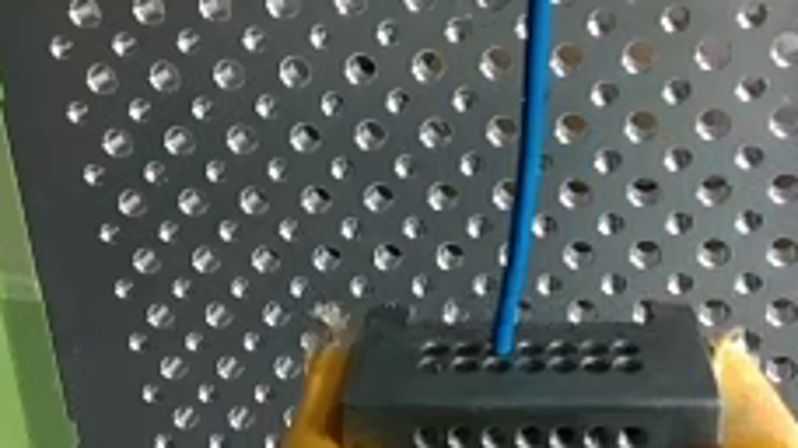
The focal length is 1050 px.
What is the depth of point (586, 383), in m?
0.116
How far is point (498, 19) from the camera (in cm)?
29.3
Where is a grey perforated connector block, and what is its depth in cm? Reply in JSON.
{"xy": [582, 411], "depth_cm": 11.2}
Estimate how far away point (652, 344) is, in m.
0.122
